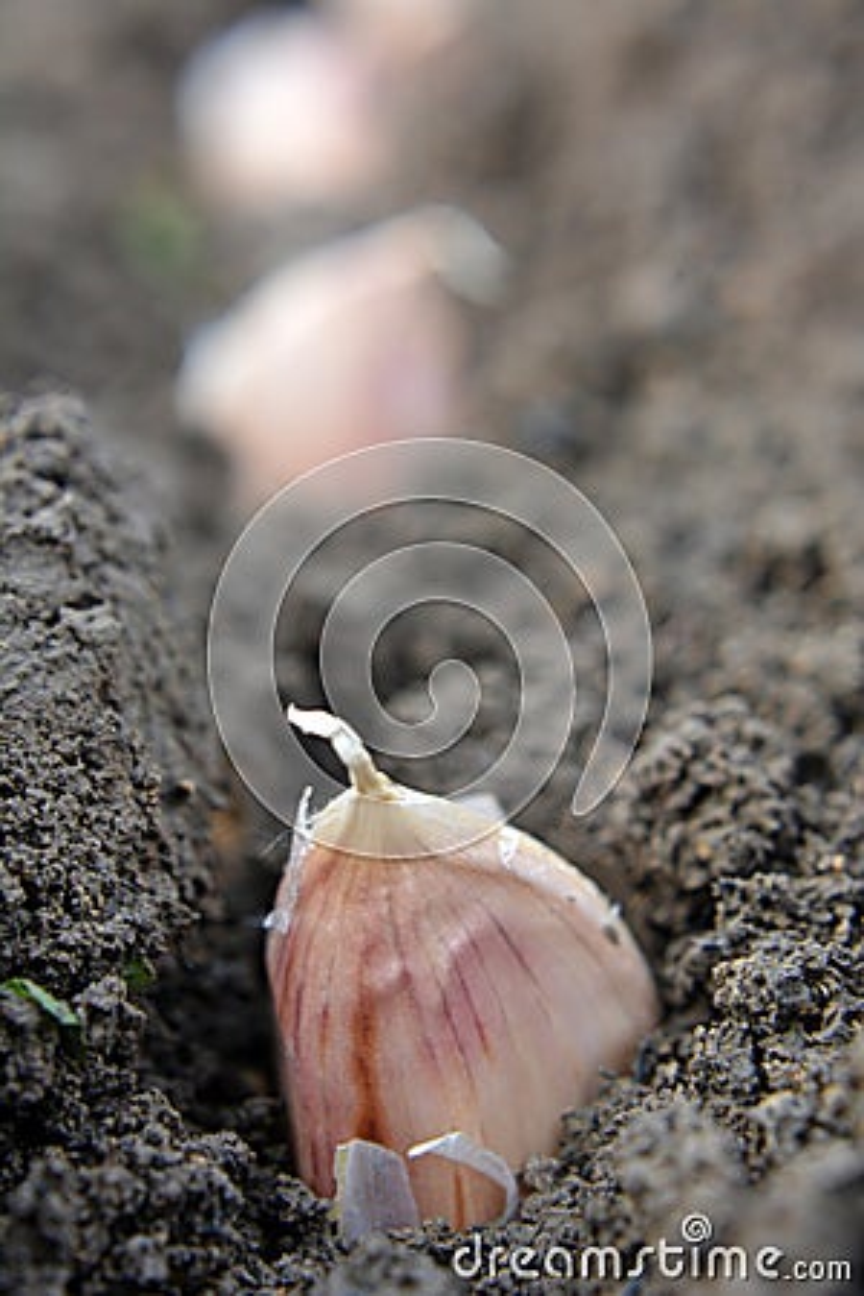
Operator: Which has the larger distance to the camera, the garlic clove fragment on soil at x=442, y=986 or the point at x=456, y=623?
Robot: the point at x=456, y=623
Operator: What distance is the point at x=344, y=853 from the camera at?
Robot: approximately 12.9 centimeters
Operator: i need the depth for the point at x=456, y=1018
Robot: approximately 12.9 centimeters
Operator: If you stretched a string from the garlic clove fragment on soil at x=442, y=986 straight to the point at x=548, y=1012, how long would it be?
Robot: approximately 0.8 centimeters
